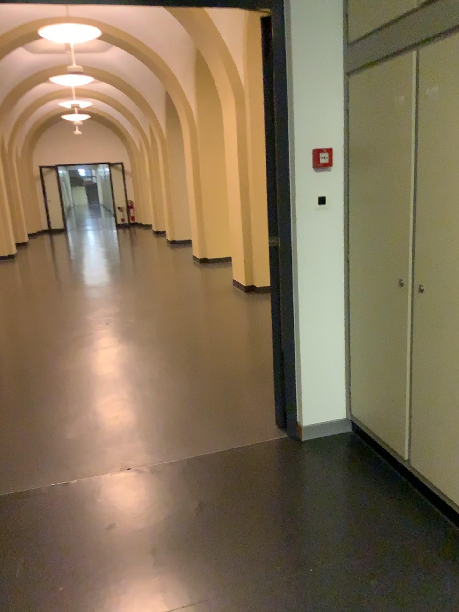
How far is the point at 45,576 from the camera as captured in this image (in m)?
1.90

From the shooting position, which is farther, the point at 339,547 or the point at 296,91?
the point at 296,91

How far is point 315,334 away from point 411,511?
940mm

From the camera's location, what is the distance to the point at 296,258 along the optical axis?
8.33 feet

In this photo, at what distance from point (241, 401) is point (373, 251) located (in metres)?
1.48

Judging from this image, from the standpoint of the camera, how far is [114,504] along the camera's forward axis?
231cm

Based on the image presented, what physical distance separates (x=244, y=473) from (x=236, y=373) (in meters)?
1.36

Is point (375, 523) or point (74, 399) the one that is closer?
point (375, 523)

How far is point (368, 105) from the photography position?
222cm

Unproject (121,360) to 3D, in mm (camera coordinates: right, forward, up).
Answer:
(-886, 4203, -513)

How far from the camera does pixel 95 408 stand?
335cm

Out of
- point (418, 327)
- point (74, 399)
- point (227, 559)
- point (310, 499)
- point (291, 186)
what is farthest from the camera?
point (74, 399)

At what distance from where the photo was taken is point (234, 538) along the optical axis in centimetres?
204

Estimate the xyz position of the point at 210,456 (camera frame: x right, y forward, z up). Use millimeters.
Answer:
(-96, 2678, -834)

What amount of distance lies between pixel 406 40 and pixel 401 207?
625 millimetres

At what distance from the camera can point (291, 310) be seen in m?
2.58

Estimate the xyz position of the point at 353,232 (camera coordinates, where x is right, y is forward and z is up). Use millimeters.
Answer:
(618, 2492, 332)

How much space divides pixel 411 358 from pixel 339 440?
2.88 ft

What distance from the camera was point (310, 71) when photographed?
94.1 inches

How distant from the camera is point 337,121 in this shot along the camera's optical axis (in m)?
2.46

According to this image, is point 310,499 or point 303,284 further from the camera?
point 303,284

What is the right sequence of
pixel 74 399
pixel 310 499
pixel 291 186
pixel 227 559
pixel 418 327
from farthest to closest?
pixel 74 399 → pixel 291 186 → pixel 310 499 → pixel 418 327 → pixel 227 559

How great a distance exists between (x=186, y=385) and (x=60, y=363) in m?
1.24
